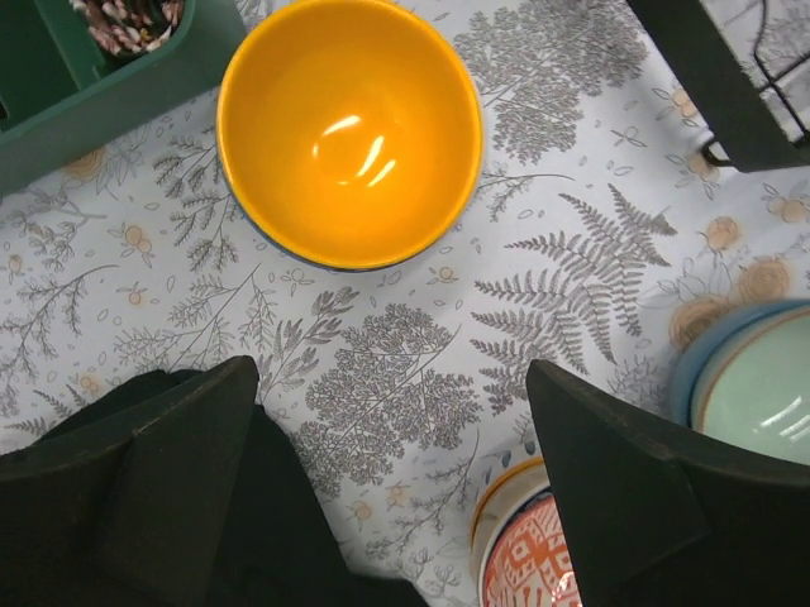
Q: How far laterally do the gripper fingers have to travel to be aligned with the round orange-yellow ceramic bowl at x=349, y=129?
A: Left by 2.1 centimetres
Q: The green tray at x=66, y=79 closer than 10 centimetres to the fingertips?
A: No
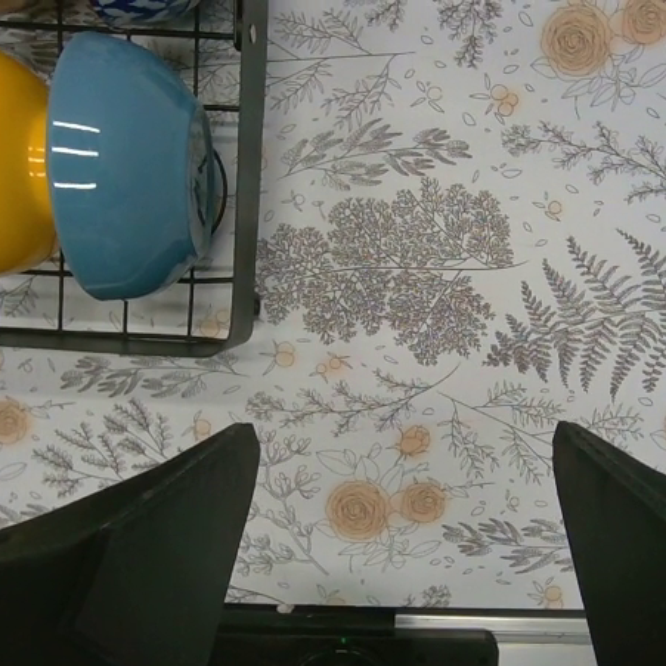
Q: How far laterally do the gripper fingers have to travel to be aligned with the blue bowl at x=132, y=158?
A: Left by 10.8 centimetres
